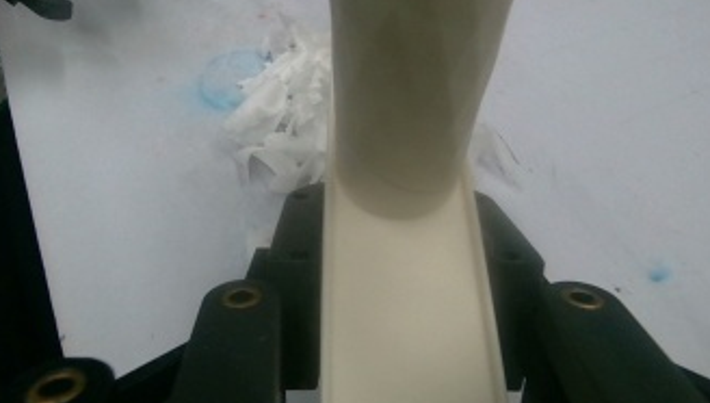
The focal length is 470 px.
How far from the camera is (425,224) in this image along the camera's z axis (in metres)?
0.087

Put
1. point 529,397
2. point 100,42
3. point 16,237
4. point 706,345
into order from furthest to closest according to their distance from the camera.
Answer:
point 100,42
point 16,237
point 706,345
point 529,397

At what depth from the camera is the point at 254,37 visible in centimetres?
25.6

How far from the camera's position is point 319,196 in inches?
4.03

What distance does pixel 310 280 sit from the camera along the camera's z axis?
0.080 m

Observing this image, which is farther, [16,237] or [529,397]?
[16,237]

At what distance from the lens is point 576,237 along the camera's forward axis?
0.687 ft

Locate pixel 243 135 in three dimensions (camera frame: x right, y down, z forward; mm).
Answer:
(-52, -31, 219)

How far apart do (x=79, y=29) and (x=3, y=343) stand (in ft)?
0.519

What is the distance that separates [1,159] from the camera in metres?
0.239

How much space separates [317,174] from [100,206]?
3.55 inches

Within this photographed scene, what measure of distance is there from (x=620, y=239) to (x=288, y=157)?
15.3 cm

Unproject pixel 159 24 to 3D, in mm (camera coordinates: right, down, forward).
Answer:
(-105, -95, 252)

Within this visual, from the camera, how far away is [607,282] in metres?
0.199

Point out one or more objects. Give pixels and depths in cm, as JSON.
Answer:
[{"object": "brush", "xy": [410, 317], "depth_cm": 7.6}]

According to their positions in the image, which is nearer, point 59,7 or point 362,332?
point 362,332

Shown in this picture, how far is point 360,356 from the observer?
0.073 m

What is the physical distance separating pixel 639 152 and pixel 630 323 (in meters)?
0.211
